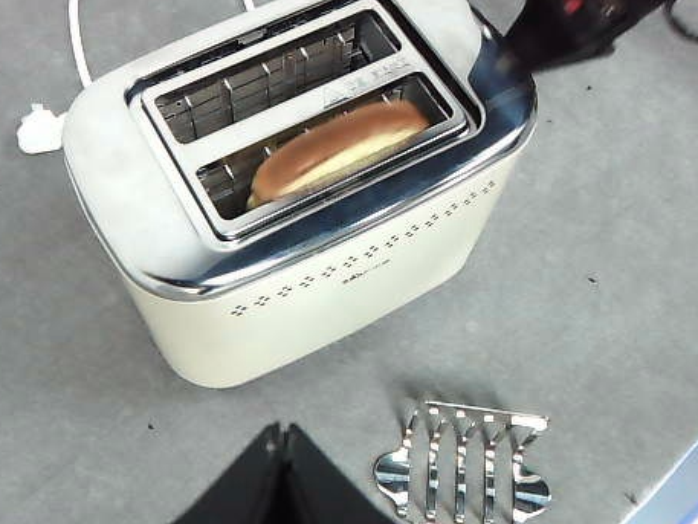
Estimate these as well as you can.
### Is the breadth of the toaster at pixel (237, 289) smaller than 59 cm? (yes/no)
yes

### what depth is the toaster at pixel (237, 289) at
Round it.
around 34 cm

